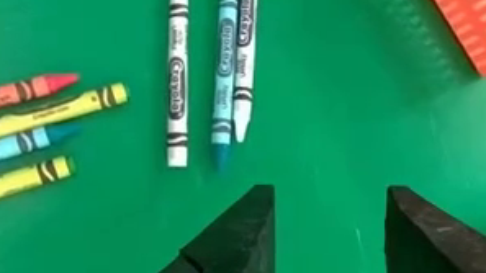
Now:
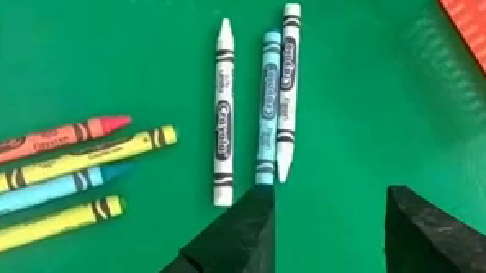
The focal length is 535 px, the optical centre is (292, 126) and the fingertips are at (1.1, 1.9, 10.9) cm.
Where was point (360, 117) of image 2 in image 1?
[322, 74]
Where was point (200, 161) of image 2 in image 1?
[152, 120]
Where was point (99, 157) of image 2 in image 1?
[43, 117]
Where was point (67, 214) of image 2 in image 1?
[11, 177]
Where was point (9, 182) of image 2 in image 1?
out of view
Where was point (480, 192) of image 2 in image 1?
[445, 151]
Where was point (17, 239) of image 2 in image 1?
out of view
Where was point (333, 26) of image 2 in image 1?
out of view
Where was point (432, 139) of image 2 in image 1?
[397, 97]
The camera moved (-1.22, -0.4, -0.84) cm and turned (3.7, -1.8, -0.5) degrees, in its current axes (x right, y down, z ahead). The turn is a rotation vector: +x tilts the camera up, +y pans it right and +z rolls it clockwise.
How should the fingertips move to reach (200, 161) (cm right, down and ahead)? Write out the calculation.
In image 1: (152, 120)
Lens distortion: small
With the camera's turn undone = (152, 120) rotated by (-3.7, 1.8, 0.5) degrees = (170, 153)
Shift in x = 170 - 200 = -30 px
Pixels from centre = 170 - 292 = -122 px
Depth = (focal length * move right - pixels from centre * move ahead) / shift = (535 * (-1.22) - (-122) * (-0.84)) / (-30) = (-652.7 - 102.48) / (-30) = -755.18 / (-30) = 25.2 cm
Right of the camera = (x - centre x) * depth / focal length = (200 - 292) * 25.2 / 535 = -4.3 cm
Down from the camera = (y - centre y) * depth / focal length = (161 - 126) * 25.2 / 535 = 1.6 cm
Offset = (right, down, depth) - fingertips = (-4.3, 1.6, 25.2) - (1.1, 1.9, 10.9) = (-5.4, -0.3, 14.3) cm
Is that point where the fingertips would close? no
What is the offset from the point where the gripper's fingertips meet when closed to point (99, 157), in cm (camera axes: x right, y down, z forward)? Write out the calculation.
In image 1: (43, 117)
Lens distortion: small
With the camera's turn undone = (43, 117) rotated by (-3.7, 1.8, 0.5) degrees = (63, 149)
Shift in x = 63 - 99 = -36 px
Pixels from centre = 63 - 292 = -229 px
Depth = (focal length * move right - pixels from centre * move ahead) / shift = (535 * (-1.22) - (-229) * (-0.84)) / (-36) = (-652.7 - 192.36) / (-36) = -845.06 / (-36) = 23.5 cm
Right of the camera = (x - centre x) * depth / focal length = (99 - 292) * 23.5 / 535 = -8.5 cm
Down from the camera = (y - centre y) * depth / focal length = (157 - 126) * 23.5 / 535 = 1.4 cm
Offset = (right, down, depth) - fingertips = (-8.5, 1.4, 23.5) - (1.1, 1.9, 10.9) = (-9.6, -0.5, 12.6) cm
Is that point where the fingertips would close? no
